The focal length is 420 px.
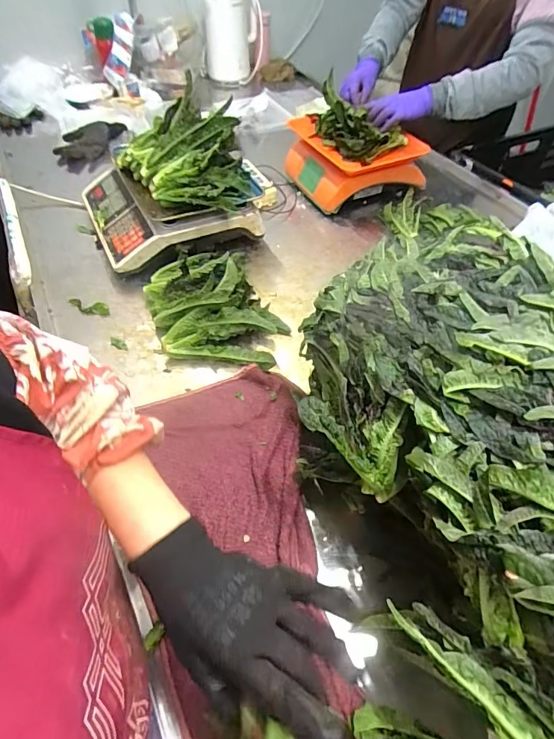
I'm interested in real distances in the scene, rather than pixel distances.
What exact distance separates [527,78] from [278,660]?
3.833ft

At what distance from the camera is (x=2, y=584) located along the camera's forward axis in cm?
21.4

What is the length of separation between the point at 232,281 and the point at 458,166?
0.781m

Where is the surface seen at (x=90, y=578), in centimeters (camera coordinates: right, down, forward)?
(-12.2, 13.7, 27.5)

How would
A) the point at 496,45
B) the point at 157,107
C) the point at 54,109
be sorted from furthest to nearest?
1. the point at 157,107
2. the point at 54,109
3. the point at 496,45

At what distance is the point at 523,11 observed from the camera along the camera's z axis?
89.7 centimetres

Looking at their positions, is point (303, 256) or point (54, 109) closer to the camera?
point (303, 256)

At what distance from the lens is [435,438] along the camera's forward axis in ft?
1.217

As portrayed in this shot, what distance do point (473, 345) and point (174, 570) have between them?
1.041ft

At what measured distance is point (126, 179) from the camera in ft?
2.845

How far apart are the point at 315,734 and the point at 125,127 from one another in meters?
1.348

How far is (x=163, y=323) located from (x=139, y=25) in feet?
3.493

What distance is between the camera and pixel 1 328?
0.347 m

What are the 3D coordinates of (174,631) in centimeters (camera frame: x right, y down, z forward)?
(-7.6, 19.5, 31.3)

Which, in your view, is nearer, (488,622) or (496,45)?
(488,622)

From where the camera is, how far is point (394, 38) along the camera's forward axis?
106.0 cm

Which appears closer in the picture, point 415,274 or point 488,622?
point 488,622

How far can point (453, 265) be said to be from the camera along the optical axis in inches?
17.84

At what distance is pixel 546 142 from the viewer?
1.253 m

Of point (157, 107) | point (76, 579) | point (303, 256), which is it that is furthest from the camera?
point (157, 107)

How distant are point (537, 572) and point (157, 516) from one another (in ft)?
0.901

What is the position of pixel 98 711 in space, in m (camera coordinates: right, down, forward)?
(-0.102, 0.195, 0.241)

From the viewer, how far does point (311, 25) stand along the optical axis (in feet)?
5.243
